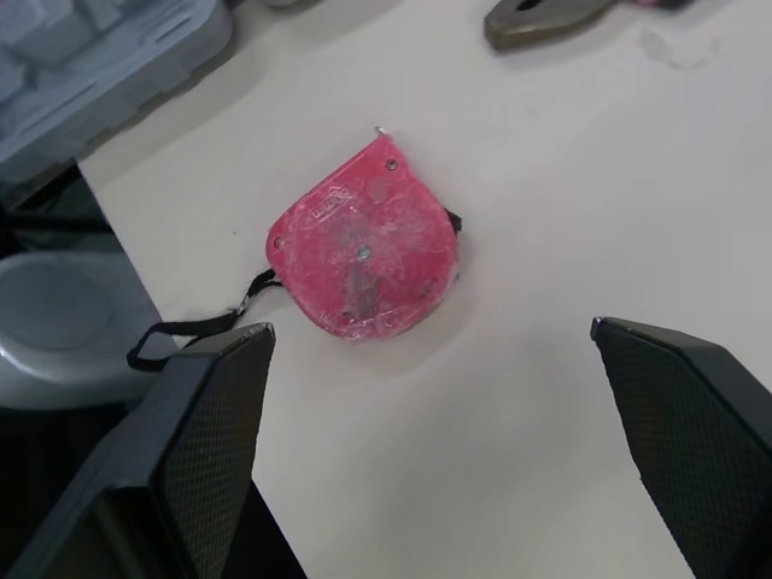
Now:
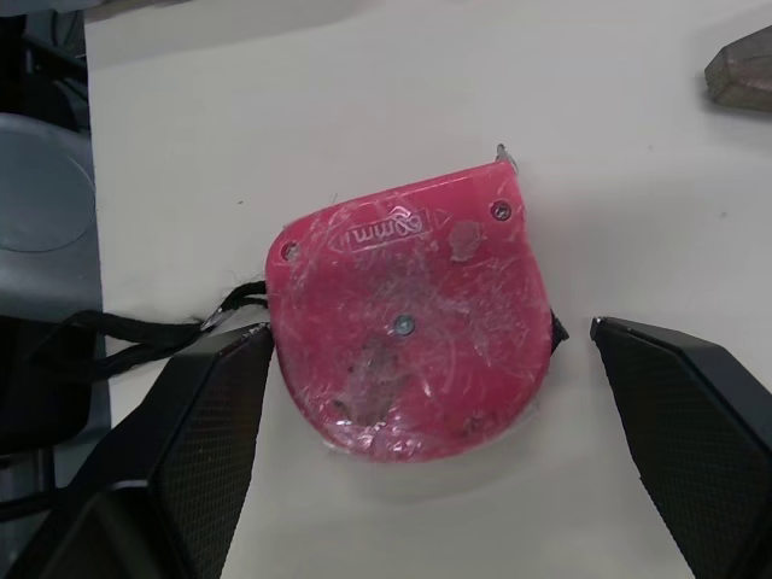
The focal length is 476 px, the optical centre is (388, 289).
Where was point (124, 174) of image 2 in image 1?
[145, 244]
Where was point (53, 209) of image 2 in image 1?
[82, 310]
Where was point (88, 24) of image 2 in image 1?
[81, 163]
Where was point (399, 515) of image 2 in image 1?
[407, 370]
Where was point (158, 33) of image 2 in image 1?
[129, 145]
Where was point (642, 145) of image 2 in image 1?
[464, 92]
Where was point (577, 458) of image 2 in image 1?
[497, 290]
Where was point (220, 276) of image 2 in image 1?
[236, 280]
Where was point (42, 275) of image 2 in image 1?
[95, 361]
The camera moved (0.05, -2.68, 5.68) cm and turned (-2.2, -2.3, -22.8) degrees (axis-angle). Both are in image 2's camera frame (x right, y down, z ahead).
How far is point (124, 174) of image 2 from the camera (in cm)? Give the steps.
Match in image 1: (145, 244)
Lens distortion: small
Corrected for the turn = (145, 244) rotated by (2.2, 2.3, 22.8) degrees = (206, 141)
Shift in x = 206 - 124 = 82 px
Pixels from centre = 206 - 388 = -182 px
Depth = (focal length * move right - pixels from centre * move ahead) / shift = (476 * 0.05 - (-182) * 5.68) / 82 = (23.8 - (-1033.76)) / 82 = 1057.56 / 82 = 12.9 cm
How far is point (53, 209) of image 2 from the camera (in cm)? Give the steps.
Match in image 1: (82, 310)
Lens distortion: small
Corrected for the turn = (82, 310) rotated by (2.2, 2.3, 22.8) degrees = (126, 178)
Shift in x = 126 - 53 = 73 px
Pixels from centre = 126 - 388 = -262 px
Depth = (focal length * move right - pixels from centre * move ahead) / shift = (476 * 0.05 - (-262) * 5.68) / 73 = (23.8 - (-1488.16)) / 73 = 1511.96 / 73 = 20.7 cm
